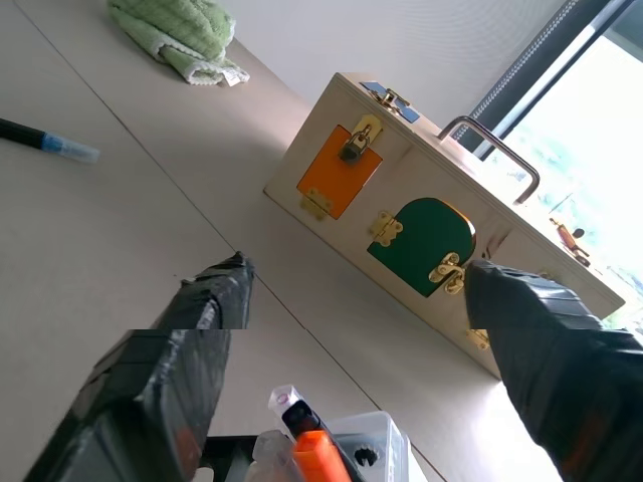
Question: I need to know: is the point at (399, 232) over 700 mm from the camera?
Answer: no

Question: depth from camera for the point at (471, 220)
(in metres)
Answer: 0.323 m

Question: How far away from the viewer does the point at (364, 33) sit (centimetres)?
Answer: 72.5 cm

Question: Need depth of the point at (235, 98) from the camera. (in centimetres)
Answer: 50.6 cm

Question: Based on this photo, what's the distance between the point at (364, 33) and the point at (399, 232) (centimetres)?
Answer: 53.1 cm

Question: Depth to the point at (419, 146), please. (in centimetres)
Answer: 31.6 cm

